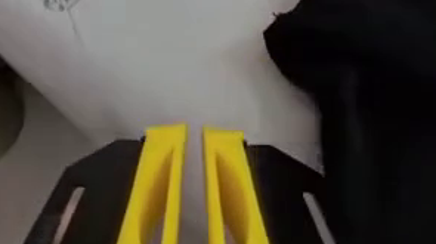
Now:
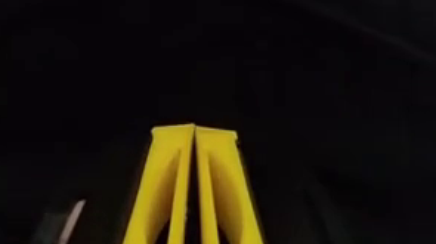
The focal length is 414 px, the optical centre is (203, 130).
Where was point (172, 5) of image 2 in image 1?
out of view
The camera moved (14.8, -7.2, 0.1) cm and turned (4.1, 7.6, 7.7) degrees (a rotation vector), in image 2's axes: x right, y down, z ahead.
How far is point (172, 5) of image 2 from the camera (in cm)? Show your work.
Same point in image 1: out of view, so can't triangulate
Estimated depth ≈ 21.8 cm
